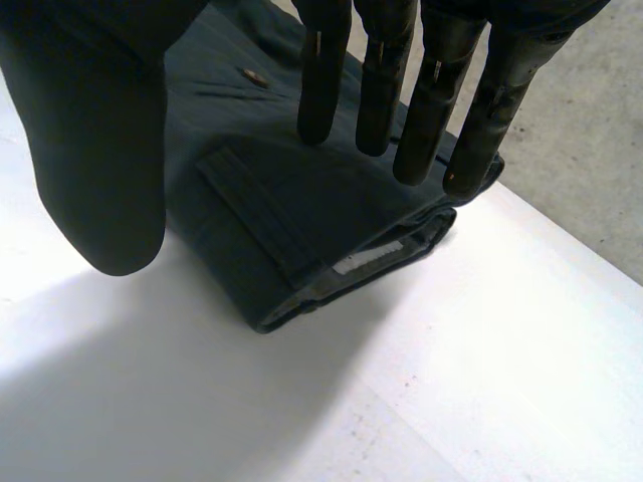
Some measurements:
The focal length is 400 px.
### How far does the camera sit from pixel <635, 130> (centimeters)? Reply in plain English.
Pixel <635, 130> appears at a camera distance of 51.0 centimeters.

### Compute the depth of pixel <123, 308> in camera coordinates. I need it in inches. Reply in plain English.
Pixel <123, 308> has a depth from the camera of 5.1 inches.

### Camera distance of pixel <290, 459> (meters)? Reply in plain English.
The estimated depth of pixel <290, 459> from the camera is 0.116 meters.

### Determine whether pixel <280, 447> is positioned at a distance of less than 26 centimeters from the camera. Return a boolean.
true

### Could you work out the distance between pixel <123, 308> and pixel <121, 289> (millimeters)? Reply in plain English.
The real-world distance between pixel <123, 308> and pixel <121, 289> is approximately 9 millimeters.

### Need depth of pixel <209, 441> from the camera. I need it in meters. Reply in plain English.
In this image, the depth of pixel <209, 441> is roughly 0.109 meters.

